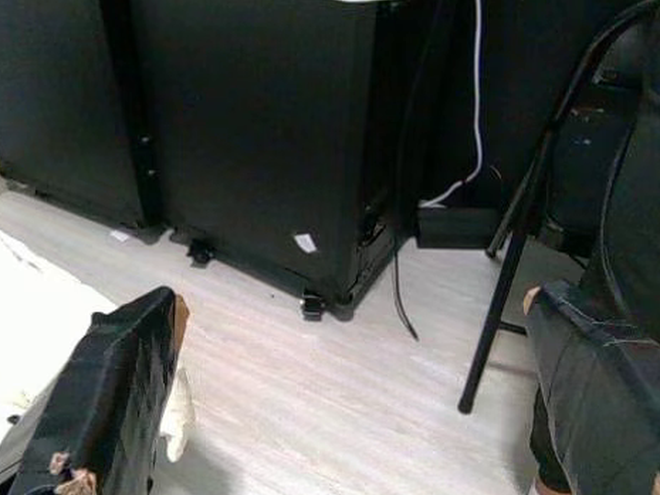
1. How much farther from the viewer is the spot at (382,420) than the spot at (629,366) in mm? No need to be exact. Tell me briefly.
Roughly 900 mm farther from the camera.
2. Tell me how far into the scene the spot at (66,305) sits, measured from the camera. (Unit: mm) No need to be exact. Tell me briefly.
Estimated at 480 mm.
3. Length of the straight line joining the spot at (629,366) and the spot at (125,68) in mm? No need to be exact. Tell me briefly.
Straight line: 1018 mm.
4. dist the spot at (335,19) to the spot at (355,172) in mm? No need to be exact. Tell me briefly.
It comes to 229 mm.
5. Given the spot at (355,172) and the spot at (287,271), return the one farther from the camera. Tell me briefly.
The spot at (287,271) is the more distant one.
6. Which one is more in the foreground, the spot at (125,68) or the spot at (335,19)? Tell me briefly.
The spot at (335,19) is nearer.
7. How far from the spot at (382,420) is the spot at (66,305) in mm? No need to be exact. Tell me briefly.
My estimate is 636 mm.
